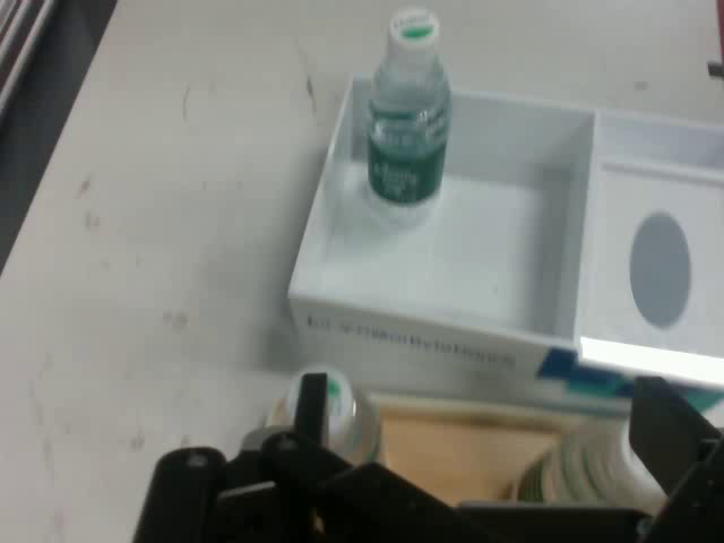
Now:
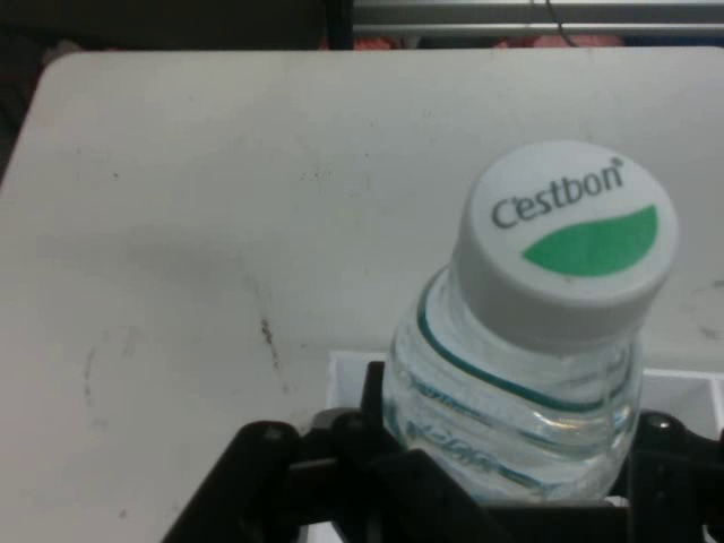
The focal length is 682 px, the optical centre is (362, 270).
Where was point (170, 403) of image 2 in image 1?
[229, 120]
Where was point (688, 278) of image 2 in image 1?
[619, 76]
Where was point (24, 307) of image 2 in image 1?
[130, 48]
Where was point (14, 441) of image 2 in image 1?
[121, 132]
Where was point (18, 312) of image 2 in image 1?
[125, 52]
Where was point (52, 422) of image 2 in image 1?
[147, 123]
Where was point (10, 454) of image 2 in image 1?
[118, 139]
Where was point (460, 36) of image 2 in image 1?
out of view
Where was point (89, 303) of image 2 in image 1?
[176, 51]
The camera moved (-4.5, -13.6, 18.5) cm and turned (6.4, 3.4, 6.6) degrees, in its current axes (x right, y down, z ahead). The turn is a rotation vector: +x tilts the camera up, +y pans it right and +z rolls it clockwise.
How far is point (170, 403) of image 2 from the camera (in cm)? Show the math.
Match in image 1: (229, 120)
Lens distortion: small
Corrected for the turn = (229, 120) rotated by (-6.4, -3.4, -6.6) degrees = (177, 215)
Shift in y = 215 - 403 = -188 px
Pixels from centre = 215 - 270 = -55 px
Depth = (focal length * move down - pixels from centre * move ahead) / shift = (682 * (-13.6) - (-55) * 18.5) / (-188) = (-9275.2 - (-1017.5)) / (-188) = -8257.7 / (-188) = 43.9 cm
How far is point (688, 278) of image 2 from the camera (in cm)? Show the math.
Match in image 1: (619, 76)
Lens distortion: small
Corrected for the turn = (619, 76) rotated by (-6.4, -3.4, -6.6) degrees = (549, 134)
Shift in y = 134 - 278 = -144 px
Pixels from centre = 134 - 270 = -136 px
Depth = (focal length * move down - pixels from centre * move ahead) / shift = (682 * (-13.6) - (-136) * 18.5) / (-144) = (-9275.2 - (-2516)) / (-144) = -6759.2 / (-144) = 46.9 cm
